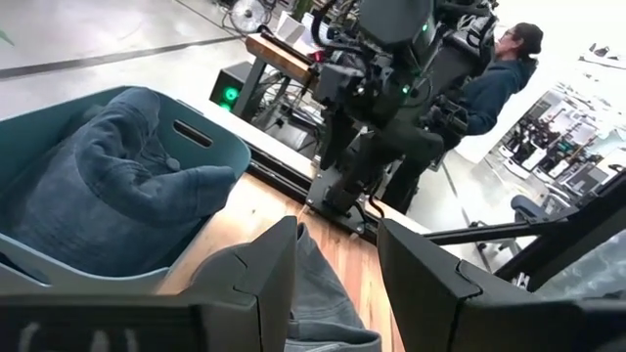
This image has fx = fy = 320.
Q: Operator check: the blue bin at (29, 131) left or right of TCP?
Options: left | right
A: left
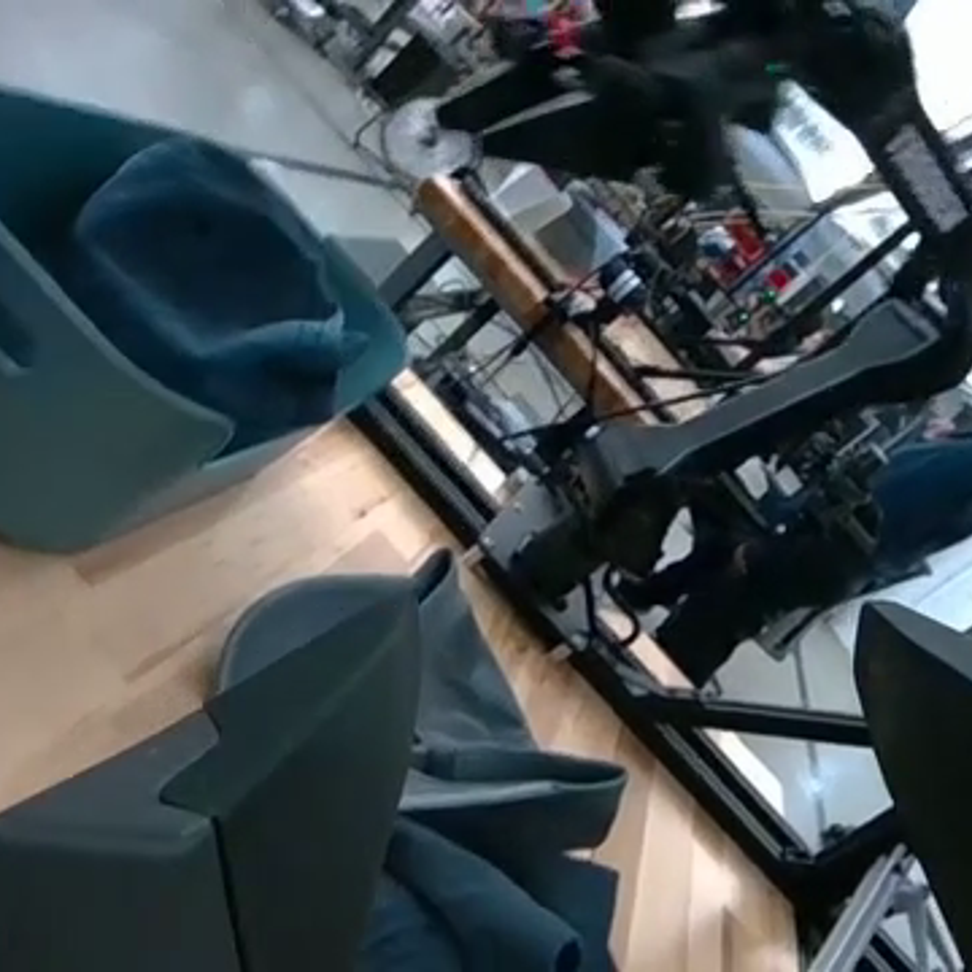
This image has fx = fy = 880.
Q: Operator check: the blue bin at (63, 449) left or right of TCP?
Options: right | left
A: left
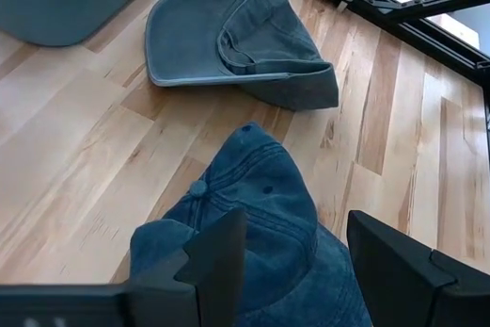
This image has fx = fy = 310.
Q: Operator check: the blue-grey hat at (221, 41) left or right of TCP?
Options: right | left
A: left
